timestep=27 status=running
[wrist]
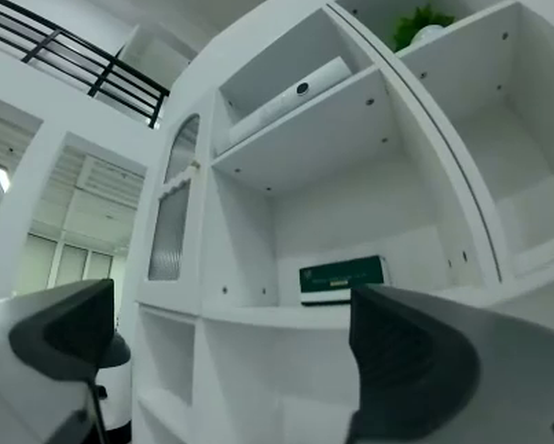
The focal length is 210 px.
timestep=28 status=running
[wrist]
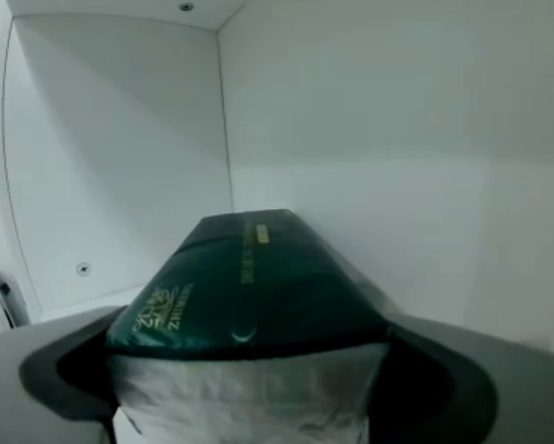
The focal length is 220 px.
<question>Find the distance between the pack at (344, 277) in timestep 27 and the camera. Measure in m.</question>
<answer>0.38 metres</answer>
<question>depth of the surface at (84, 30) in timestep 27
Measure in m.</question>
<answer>1.20 metres</answer>
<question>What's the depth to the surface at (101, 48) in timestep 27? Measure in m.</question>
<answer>1.34 metres</answer>
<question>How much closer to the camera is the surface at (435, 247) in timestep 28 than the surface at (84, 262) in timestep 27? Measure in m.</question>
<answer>4.31 metres</answer>
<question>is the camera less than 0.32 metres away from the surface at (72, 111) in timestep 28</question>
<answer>yes</answer>
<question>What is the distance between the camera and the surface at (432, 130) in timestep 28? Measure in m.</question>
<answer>0.11 metres</answer>
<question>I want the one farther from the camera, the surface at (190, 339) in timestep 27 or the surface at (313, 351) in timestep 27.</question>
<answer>the surface at (190, 339) in timestep 27</answer>
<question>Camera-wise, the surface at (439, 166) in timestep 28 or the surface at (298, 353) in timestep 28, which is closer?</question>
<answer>the surface at (298, 353) in timestep 28</answer>
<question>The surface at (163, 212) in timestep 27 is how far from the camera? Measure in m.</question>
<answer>0.52 metres</answer>
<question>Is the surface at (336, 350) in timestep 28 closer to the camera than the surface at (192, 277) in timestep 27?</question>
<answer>yes</answer>
